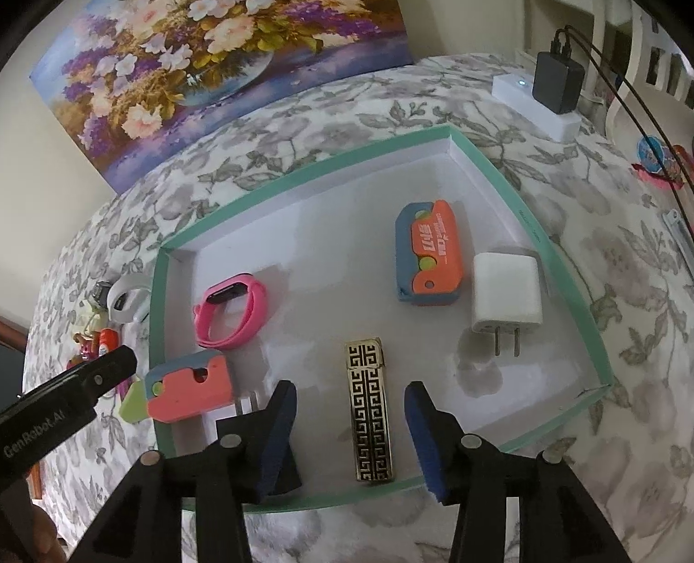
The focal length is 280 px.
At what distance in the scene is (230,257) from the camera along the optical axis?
235mm

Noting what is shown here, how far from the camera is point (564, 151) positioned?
21.1 cm

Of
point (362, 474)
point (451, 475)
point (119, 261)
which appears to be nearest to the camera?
point (451, 475)

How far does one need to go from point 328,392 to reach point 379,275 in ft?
0.277

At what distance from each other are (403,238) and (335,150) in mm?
147

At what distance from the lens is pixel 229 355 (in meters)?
0.193

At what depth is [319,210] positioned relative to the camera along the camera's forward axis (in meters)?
0.231

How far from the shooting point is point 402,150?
22.4 cm

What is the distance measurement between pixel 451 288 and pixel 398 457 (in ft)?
0.339

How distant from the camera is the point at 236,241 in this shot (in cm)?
24.2

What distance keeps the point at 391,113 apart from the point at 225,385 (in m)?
0.314

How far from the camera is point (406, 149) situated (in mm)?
224

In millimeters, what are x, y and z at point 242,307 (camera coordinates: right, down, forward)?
(-81, 19, 209)

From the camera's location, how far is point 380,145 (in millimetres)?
219

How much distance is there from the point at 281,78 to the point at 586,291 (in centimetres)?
46.1

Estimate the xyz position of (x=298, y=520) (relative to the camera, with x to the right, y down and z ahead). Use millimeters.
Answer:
(-31, 151, 131)

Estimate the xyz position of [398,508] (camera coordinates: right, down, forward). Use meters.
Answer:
(0.031, 0.131, 0.124)

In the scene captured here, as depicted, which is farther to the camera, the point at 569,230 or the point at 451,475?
the point at 569,230

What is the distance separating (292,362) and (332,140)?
23.0cm

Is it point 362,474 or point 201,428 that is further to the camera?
point 201,428

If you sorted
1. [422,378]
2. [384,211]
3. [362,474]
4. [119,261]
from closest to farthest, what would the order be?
[362,474]
[422,378]
[384,211]
[119,261]

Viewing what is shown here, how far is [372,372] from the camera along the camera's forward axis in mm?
149

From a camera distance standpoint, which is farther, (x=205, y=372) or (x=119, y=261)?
(x=119, y=261)
